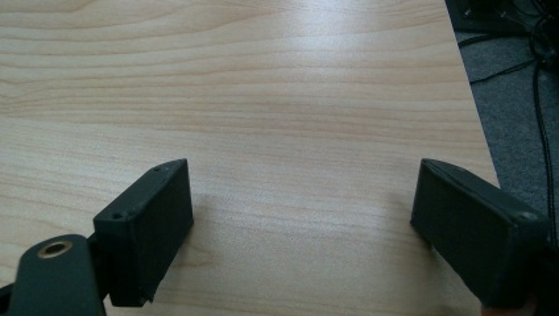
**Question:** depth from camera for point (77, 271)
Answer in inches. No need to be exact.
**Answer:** 2 inches

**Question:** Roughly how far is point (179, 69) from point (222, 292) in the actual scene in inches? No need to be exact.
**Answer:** 4 inches

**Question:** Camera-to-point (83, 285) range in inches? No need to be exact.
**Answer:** 2 inches

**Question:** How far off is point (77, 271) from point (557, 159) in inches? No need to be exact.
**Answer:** 47 inches

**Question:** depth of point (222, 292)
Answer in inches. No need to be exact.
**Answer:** 4 inches

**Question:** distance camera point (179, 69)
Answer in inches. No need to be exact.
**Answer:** 5 inches

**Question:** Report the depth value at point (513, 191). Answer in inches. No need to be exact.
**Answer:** 32 inches

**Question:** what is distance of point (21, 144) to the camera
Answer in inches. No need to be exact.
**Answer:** 5 inches

